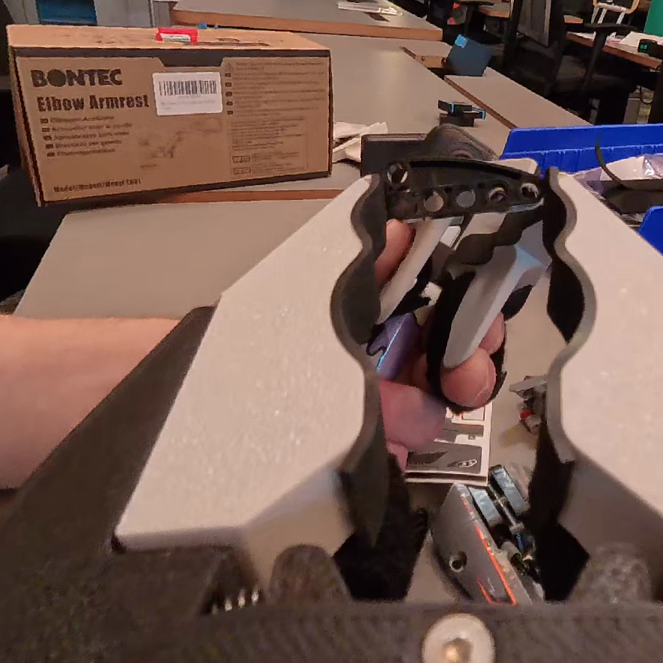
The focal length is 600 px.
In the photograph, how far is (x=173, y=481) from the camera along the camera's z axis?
76 mm

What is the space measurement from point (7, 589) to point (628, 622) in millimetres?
57

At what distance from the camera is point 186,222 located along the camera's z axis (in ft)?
2.043

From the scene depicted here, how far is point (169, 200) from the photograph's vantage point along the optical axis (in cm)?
66.6

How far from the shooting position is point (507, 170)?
0.144m

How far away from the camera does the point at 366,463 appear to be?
0.075m

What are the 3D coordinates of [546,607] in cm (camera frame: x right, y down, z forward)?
(1.9, 2.4, 5.4)

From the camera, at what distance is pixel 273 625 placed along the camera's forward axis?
5.8 cm

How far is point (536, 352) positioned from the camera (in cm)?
44.2

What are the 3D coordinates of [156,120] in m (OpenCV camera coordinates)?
(-0.162, -0.210, 0.608)

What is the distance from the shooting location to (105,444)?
3.21 inches

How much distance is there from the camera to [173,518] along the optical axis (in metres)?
0.072

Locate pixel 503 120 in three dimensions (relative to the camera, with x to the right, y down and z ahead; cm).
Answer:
(30.0, -37.2, 97.5)
